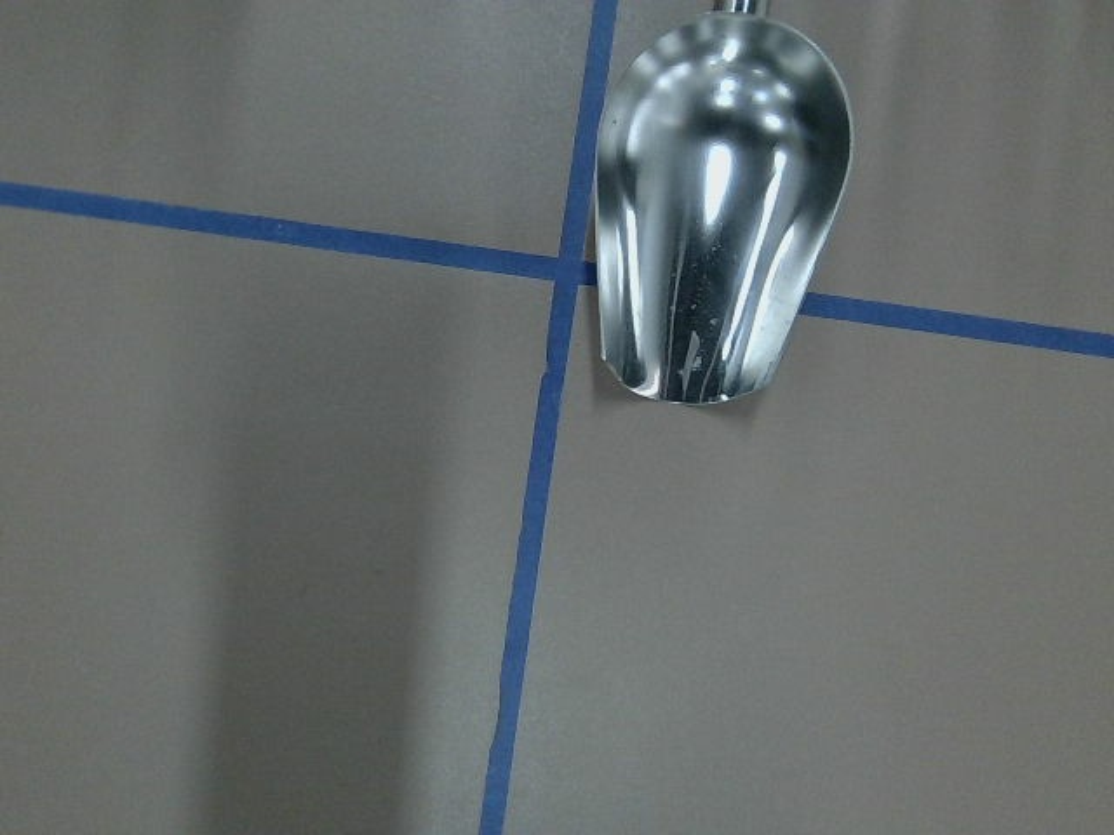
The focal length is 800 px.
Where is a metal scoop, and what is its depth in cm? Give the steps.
Location: (721, 211)
Opposite edges: (594, 190), (836, 212)
Apparent span = sqrt((836 - 594)**2 + (212 - 190)**2) = 243 px
Physical span ~ 9.5 cm
Distance = focal length * physical span / apparent span = 800 * 9.5 / 243 = 31.3 cm
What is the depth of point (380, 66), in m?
0.342
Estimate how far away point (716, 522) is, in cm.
34.5
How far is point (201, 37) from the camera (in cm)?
34.0
